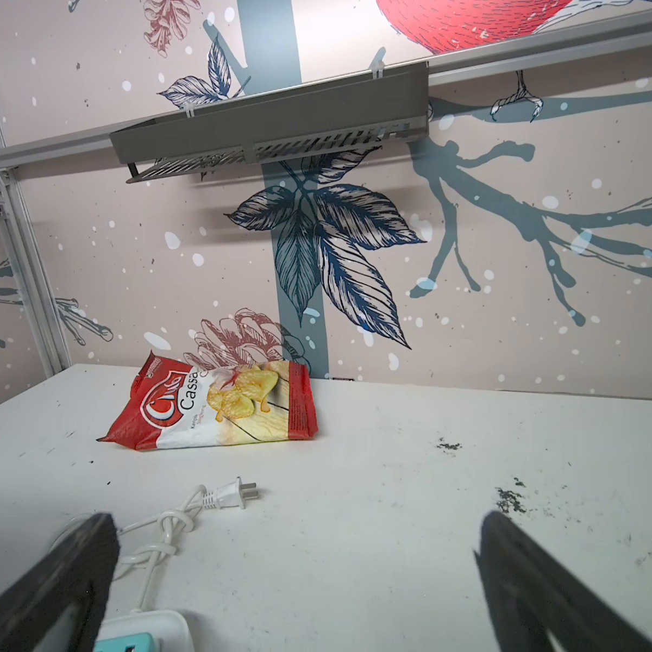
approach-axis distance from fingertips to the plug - 20.9 centimetres
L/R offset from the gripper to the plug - Left 6.6 centimetres
